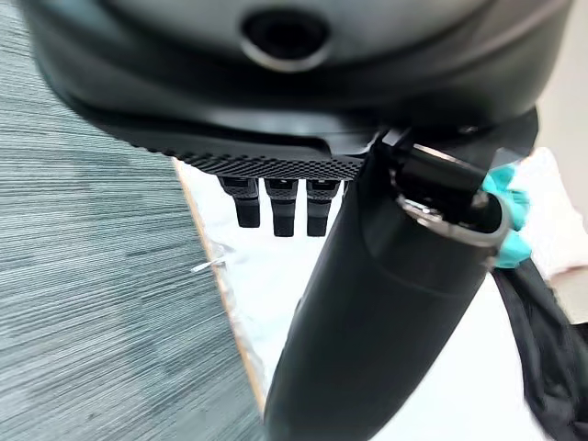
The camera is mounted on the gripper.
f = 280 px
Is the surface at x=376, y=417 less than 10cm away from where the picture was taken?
yes
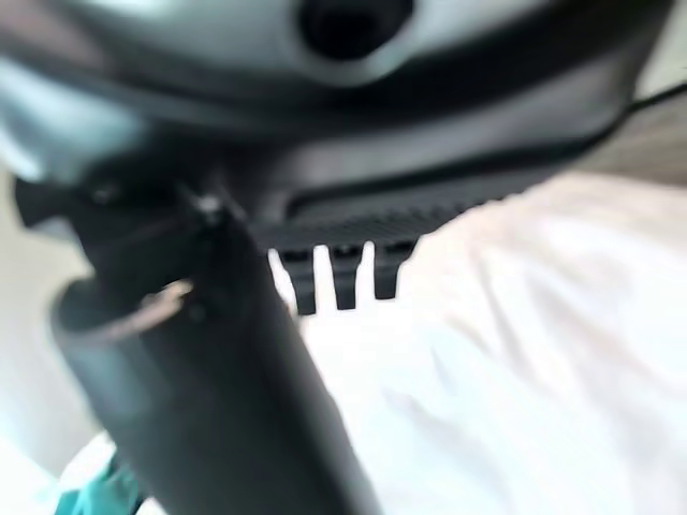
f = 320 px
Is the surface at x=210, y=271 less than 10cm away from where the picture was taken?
yes
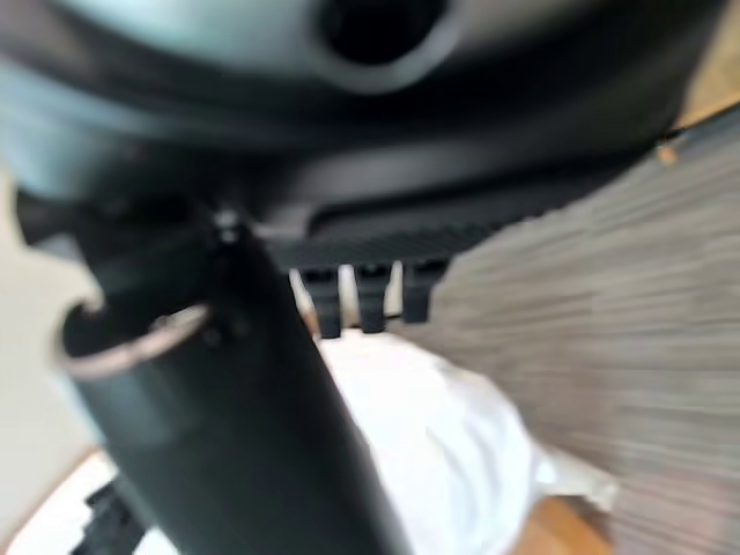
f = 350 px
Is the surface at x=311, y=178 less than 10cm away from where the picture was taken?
yes
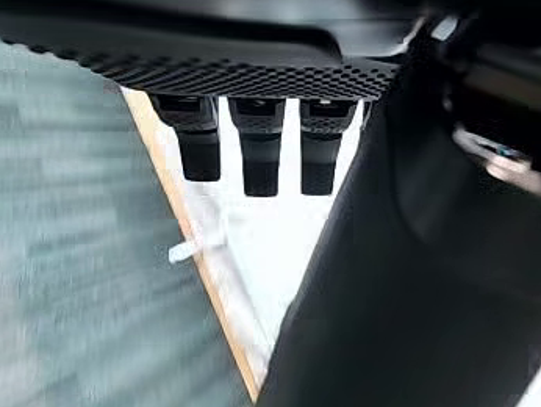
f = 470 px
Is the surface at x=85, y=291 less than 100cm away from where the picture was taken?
yes
